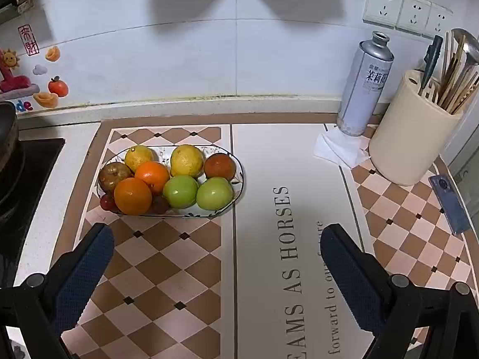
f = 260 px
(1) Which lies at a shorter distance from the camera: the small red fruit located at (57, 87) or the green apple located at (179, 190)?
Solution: The green apple
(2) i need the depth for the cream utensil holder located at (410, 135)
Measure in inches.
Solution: 14.9 in
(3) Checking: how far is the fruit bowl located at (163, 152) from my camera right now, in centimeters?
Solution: 51.9 cm
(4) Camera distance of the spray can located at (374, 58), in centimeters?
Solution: 40.5 cm
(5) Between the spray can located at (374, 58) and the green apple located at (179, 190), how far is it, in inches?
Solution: 17.2 in
